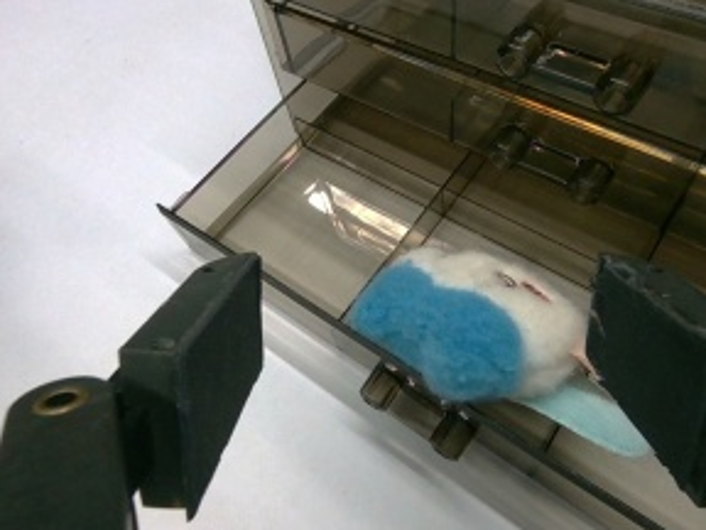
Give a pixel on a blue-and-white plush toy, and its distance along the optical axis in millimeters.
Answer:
(476, 325), 132 millimeters

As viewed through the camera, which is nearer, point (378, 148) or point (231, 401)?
point (231, 401)

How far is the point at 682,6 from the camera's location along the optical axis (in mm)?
102

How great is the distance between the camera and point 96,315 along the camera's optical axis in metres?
0.21

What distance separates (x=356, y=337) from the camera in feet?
0.51

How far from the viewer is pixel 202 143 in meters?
0.25

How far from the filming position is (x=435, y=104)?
6.67 inches

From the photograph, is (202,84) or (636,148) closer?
(636,148)

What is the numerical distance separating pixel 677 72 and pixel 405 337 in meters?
0.09

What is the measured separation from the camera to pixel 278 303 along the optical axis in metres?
0.19

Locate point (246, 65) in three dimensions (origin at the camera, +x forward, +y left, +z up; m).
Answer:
(0.276, 0.055, 0.103)

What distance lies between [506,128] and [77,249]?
179 mm

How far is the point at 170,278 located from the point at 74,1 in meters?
0.23

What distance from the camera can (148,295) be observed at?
21.0 centimetres

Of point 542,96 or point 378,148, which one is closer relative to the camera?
point 542,96

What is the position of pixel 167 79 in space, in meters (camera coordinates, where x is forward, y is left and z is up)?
(0.278, 0.095, 0.096)

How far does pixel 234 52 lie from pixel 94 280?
0.14m

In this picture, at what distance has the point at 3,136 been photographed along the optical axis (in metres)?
0.27
